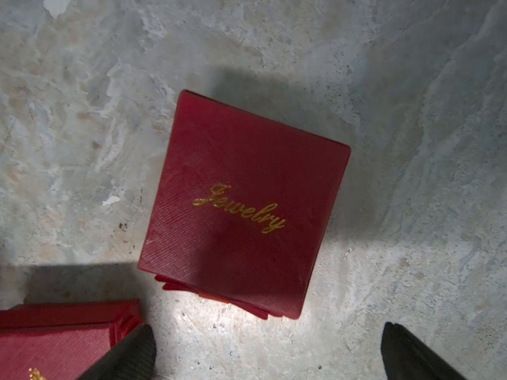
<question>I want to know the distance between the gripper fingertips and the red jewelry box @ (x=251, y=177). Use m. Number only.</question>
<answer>0.064</answer>
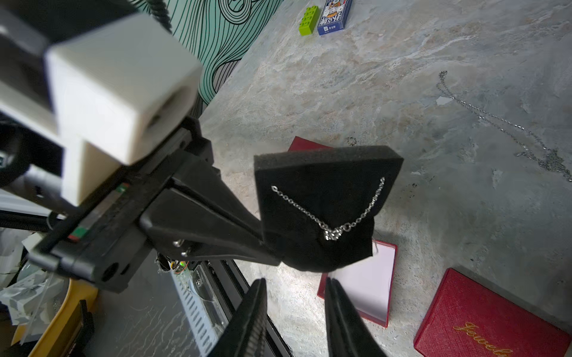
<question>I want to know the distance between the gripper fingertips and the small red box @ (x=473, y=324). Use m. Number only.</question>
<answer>0.211</answer>
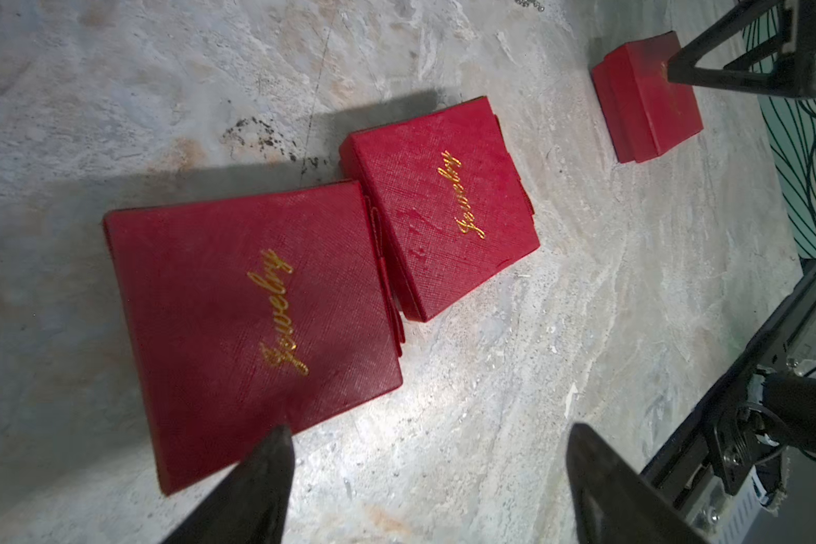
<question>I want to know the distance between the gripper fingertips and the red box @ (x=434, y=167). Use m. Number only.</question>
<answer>0.113</answer>
